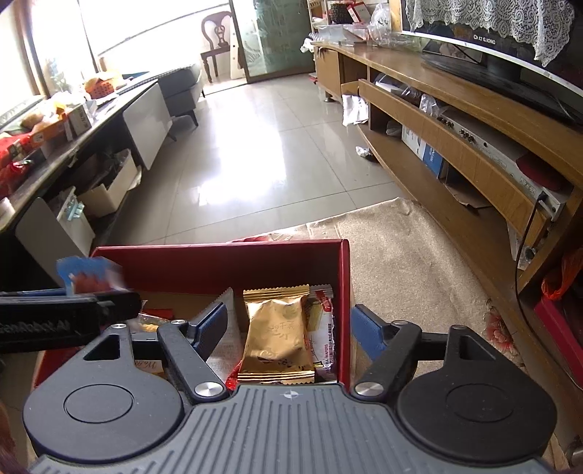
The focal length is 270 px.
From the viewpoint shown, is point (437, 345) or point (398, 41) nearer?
point (437, 345)

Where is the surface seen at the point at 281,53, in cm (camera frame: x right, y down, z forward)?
(-9.3, -183.9, 212.3)

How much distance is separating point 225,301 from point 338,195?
652mm

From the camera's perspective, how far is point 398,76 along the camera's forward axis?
45.8 cm

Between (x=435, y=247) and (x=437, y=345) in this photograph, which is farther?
(x=435, y=247)

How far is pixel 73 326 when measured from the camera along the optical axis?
80 mm

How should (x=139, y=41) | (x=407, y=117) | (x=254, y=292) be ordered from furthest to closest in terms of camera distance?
1. (x=139, y=41)
2. (x=407, y=117)
3. (x=254, y=292)

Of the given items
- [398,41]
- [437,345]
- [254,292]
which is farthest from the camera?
[398,41]

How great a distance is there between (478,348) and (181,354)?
0.093m

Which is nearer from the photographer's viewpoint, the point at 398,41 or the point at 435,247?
the point at 435,247

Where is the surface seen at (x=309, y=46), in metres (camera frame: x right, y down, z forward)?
(0.119, -1.322, 1.449)

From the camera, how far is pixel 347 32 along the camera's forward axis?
2.653 ft

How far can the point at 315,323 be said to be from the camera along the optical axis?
0.184 metres

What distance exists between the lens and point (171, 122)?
4.300 ft

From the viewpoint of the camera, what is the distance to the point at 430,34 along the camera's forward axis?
529mm

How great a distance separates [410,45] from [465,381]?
1136mm

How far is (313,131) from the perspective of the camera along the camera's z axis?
1164mm

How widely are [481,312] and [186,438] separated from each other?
10.37 inches

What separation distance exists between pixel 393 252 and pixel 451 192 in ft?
1.351

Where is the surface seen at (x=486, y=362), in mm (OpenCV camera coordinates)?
(56, 33, 57)

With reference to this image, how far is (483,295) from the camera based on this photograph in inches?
8.58

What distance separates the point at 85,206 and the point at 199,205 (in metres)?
0.396

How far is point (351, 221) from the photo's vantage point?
0.314m
